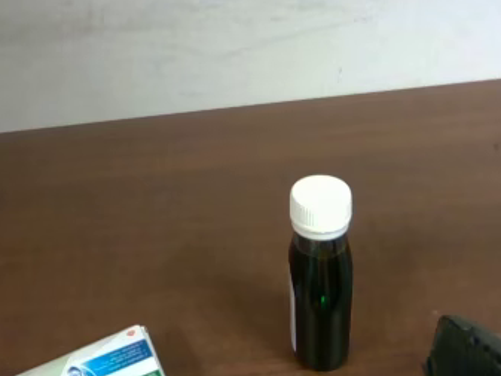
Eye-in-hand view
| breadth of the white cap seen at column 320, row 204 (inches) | 1 |
